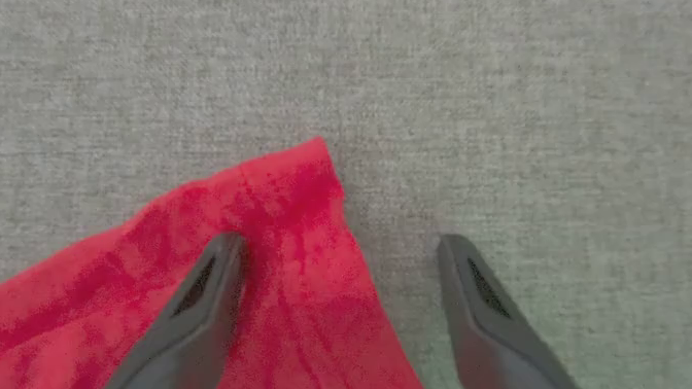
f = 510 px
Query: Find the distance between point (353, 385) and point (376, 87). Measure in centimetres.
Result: 6.3 centimetres
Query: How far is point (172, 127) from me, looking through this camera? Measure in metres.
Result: 0.111 metres
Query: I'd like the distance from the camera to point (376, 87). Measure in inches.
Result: 4.4 inches
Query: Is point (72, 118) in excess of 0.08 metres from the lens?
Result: yes
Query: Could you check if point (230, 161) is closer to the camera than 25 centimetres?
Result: yes
